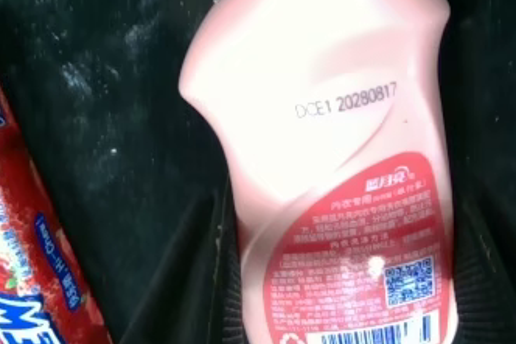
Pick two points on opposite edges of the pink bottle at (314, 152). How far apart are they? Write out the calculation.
True span ≈ 4.2 cm
Edges: (227, 155), (445, 150)
Span in pixels = √((445 - 227)² + (155 - 150)²) = 218 px
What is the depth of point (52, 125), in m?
0.117
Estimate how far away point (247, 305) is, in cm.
10.8
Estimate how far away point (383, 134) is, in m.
0.090
